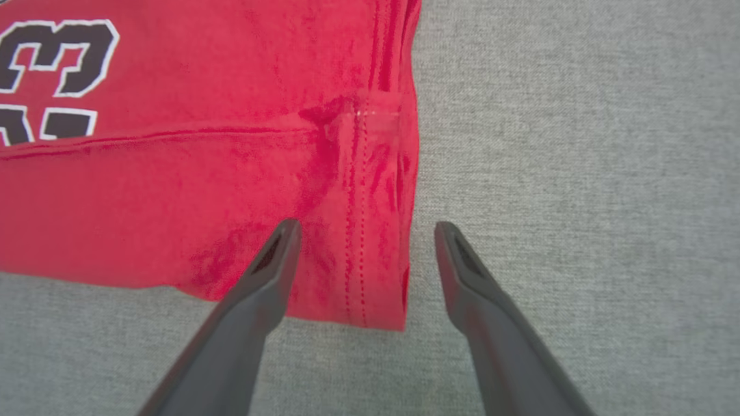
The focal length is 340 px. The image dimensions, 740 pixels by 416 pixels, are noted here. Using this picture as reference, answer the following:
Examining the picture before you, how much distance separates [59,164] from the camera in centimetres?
14.1

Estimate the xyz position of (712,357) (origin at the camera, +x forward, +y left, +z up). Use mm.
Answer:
(118, -120, -53)

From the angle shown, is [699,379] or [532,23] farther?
[532,23]

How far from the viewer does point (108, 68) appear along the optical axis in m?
0.148

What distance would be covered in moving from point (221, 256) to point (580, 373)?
0.453 ft

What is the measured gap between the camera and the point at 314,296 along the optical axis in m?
0.120

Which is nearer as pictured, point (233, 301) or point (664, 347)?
point (233, 301)

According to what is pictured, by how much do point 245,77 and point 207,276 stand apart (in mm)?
86

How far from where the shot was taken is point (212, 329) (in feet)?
0.217

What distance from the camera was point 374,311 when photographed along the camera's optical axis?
0.383 feet

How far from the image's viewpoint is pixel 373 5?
0.468 ft

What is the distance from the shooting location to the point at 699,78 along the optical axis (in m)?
0.133

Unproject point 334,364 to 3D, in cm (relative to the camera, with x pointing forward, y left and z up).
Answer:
(12.8, 1.4, -5.9)

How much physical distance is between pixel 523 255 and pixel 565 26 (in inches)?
3.88

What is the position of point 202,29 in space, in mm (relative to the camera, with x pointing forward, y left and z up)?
(147, 77, 82)

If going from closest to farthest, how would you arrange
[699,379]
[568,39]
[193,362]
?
[193,362] < [699,379] < [568,39]

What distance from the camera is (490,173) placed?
0.432 feet

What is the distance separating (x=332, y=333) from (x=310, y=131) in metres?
0.079

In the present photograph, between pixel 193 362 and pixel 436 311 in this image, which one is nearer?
pixel 193 362

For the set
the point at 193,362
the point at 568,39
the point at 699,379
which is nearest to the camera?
the point at 193,362

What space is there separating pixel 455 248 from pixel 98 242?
14.4cm

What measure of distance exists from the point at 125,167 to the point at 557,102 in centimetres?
18.2

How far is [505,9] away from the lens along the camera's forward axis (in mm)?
144
